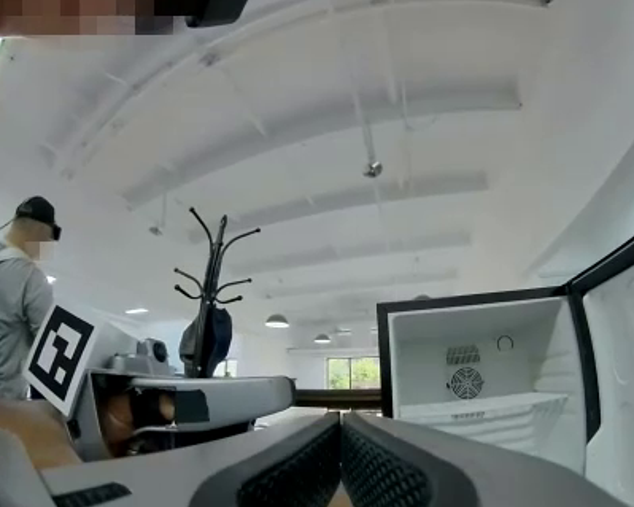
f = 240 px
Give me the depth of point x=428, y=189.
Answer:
383.2 cm
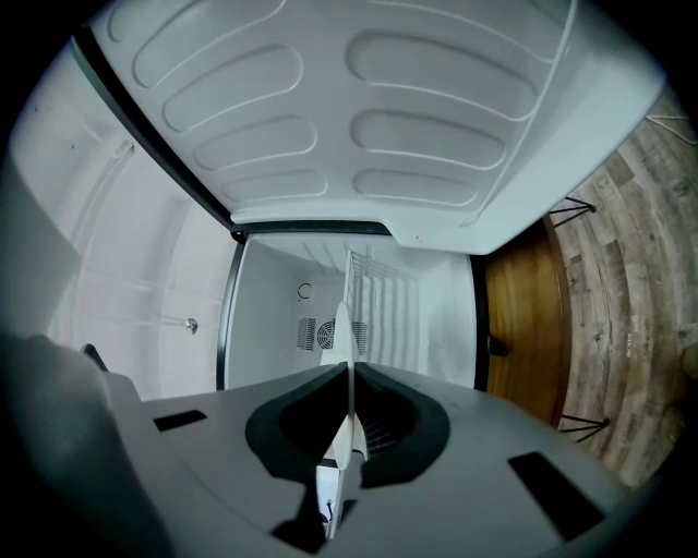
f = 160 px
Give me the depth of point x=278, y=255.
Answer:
35.6 cm
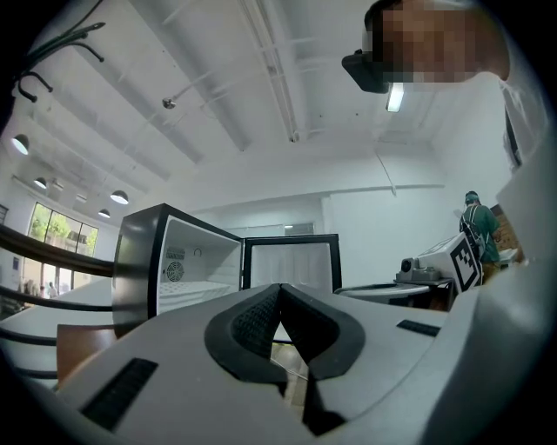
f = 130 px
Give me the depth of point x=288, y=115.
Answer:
240.3 cm
